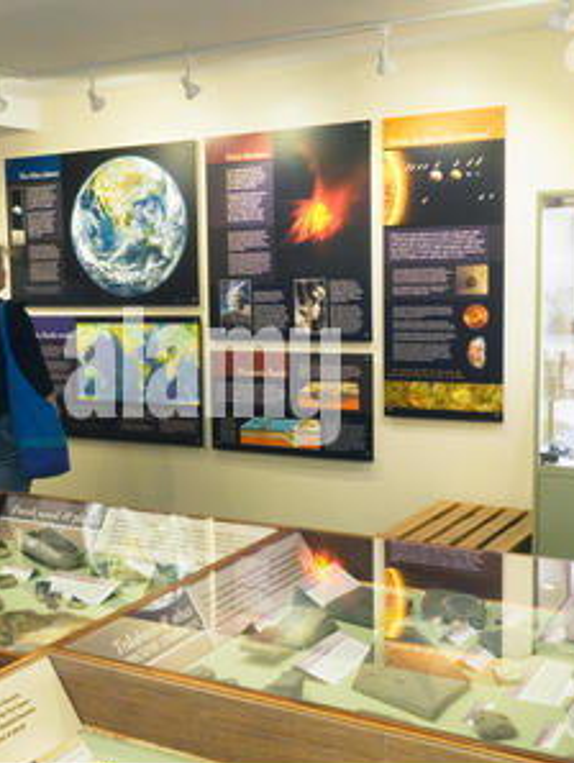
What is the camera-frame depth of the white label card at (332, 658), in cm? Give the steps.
Edges: (347, 633), (316, 681)
Physical size across the line of sight ≈ 10.2 cm
Apparent size = sqrt((347 - 316)^2 + (681 - 633)^2) = 57 px
Focal length ≈ 970 px
Distance = focal length * physical size / apparent size = 970 * 10.2 / 57 = 173.6 cm
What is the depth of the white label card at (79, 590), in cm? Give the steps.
Edges: (48, 580), (117, 588)
Physical size across the line of sight ≈ 16.3 cm
Apparent size = sqrt((117 - 48)^2 + (588 - 580)^2) = 69 px
Distance = focal length * physical size / apparent size = 970 * 16.3 / 69 = 229.1 cm
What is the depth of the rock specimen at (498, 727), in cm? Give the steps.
Edges: (474, 725), (515, 725)
Physical size across the line of sight ≈ 6.2 cm
Apparent size = 515 - 474 = 41 px
Distance = focal length * physical size / apparent size = 970 * 6.2 / 41 = 146.7 cm
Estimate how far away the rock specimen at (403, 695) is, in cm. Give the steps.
Edges: (353, 681), (457, 701)
Physical size across the line of sight ≈ 17.4 cm
Apparent size = sqrt((457 - 353)^2 + (701 - 681)^2) = 106 px
Distance = focal length * physical size / apparent size = 970 * 17.4 / 106 = 159.2 cm
